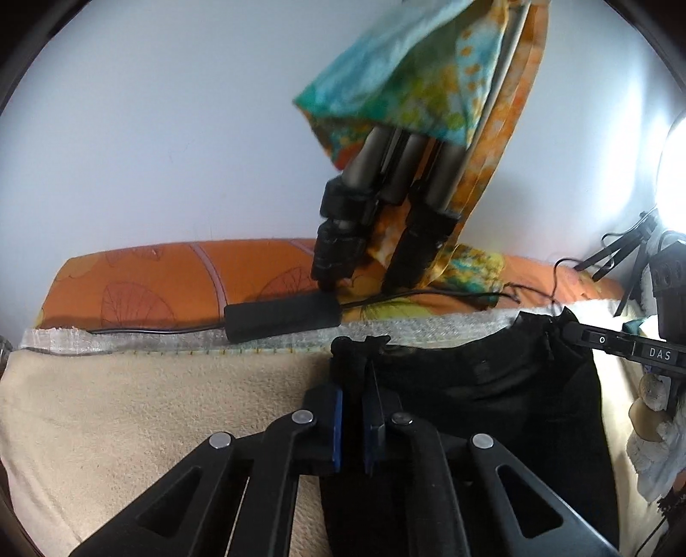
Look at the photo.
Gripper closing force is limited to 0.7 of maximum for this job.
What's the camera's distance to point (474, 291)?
210 millimetres
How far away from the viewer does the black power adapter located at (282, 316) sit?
152 millimetres
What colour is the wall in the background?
Pale bluish white
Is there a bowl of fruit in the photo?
No, there isn't.
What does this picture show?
A robot gripper is over a bed-like surface with dark cloth, pale fabric, a cable with a black box, and patterned fabric draped over dark tubular legs.
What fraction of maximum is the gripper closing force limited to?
The gripper closing force is limited to 0.7 of maximum.
